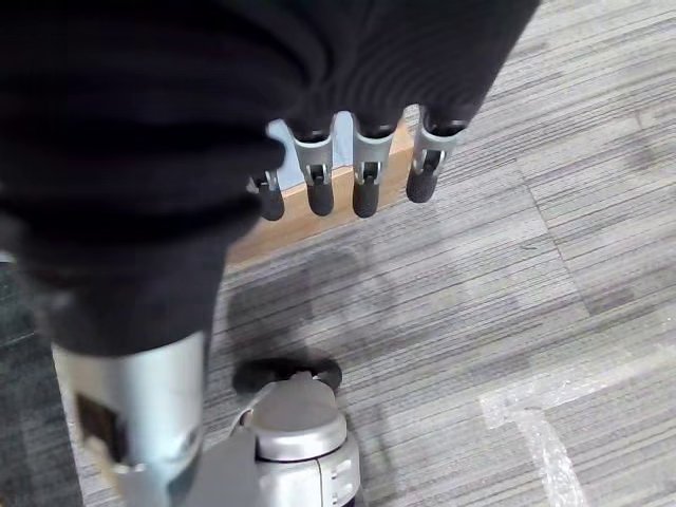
> From where this photo was taken, how far away is the spot at (593,52), in inches?
24.2 inches, roughly.
> From where this photo was taken, how far away is the spot at (442,484), in inches?
21.2 inches, roughly.
> From where this photo was taken, how far away is the spot at (635,170), in inches?
22.9 inches, roughly.
> From where this photo was taken, how far away is the spot at (98,455), in inches?
4.3 inches, roughly.
> From where this photo was taken, how far away is the spot at (31,398), in inches?
23.2 inches, roughly.
> From where this photo was taken, how far away is the spot at (195,426), in inches?
4.8 inches, roughly.
> Guess how far the spot at (640,92) is from the lens. In inches, please.
Estimated at 23.6 inches.
> I need the actual distance from the spot at (31,398) to the spot at (640,92), not the on-screen one. In inches, please.
Best guess: 47.8 inches.
